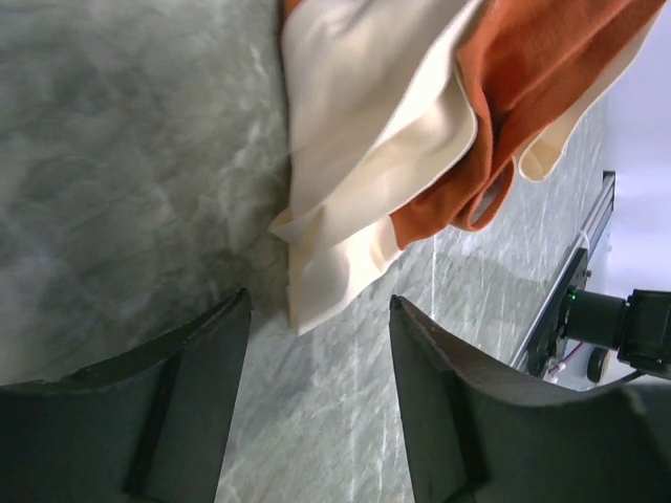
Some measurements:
the orange cloth at (535,55) distance along gripper axis (centimetres):
3.8
the orange cloth at (535,55) side relative to gripper (left/right):
right
